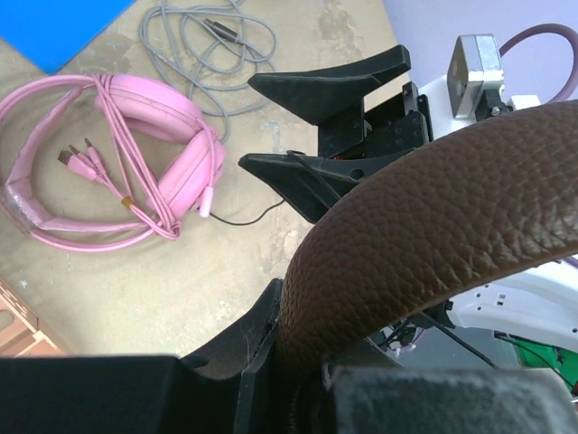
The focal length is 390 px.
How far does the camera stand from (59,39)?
0.439 meters

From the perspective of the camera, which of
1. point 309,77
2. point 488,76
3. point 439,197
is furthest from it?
point 309,77

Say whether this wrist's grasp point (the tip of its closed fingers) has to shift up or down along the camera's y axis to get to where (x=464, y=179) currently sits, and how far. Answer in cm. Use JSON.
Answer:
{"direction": "up", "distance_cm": 3.3}

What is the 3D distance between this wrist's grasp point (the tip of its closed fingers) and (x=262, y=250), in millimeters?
408

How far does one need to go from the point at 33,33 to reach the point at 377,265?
1.631 ft

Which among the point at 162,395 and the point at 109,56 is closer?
the point at 162,395

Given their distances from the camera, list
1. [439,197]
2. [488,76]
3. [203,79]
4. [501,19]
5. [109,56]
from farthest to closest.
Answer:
[501,19] → [203,79] → [109,56] → [488,76] → [439,197]

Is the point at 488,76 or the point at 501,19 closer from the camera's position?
the point at 488,76

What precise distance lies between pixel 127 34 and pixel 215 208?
23.0 centimetres

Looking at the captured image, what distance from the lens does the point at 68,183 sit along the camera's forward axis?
436 mm

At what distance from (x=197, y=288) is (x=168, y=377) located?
1.590ft

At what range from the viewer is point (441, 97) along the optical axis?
273 mm

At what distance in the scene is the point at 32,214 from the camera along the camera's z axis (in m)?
0.382

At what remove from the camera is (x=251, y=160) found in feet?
0.882

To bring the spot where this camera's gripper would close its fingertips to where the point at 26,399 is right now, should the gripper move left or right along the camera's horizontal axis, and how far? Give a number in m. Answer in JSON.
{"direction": "left", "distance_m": 0.027}

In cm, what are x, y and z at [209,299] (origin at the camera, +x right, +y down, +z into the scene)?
(-10.0, 10.6, 50.8)

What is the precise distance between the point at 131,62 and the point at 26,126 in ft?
0.443

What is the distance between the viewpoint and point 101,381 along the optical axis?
1.32 inches

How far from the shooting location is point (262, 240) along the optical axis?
554 millimetres

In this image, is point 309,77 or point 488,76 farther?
point 309,77

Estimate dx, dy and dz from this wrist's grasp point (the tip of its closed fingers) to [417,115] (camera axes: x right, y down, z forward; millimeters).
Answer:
(87, -99, 124)

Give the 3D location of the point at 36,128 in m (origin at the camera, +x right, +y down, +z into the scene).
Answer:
(-0.232, -0.081, 0.378)

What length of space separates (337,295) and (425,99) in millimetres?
251

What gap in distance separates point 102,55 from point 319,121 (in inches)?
11.28

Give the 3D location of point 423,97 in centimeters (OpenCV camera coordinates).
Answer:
(10.1, -9.0, 28.3)

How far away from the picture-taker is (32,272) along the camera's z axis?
41.4 centimetres

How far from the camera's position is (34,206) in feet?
1.280
